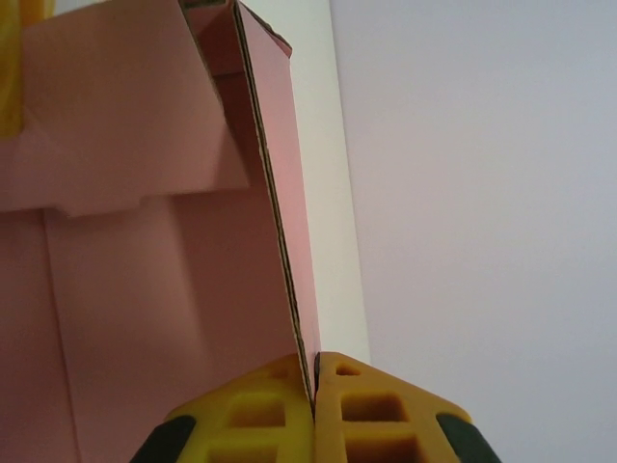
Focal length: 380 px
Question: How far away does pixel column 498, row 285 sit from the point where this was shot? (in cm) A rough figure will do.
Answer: Pixel column 498, row 285 lies at roughly 52 cm from the camera.

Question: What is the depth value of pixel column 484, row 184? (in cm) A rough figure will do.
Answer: In camera coordinates, pixel column 484, row 184 has a depth of 50 cm.

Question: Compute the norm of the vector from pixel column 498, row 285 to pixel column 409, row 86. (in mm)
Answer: The direct distance between pixel column 498, row 285 and pixel column 409, row 86 works out to 299 mm.

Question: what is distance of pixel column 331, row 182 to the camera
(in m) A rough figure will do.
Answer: Seen from the camera, pixel column 331, row 182 lies at a depth of 0.46 m.

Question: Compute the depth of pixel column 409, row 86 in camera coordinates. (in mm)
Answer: Seen from the camera, pixel column 409, row 86 lies at a depth of 508 mm.

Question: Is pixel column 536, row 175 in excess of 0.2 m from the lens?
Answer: yes

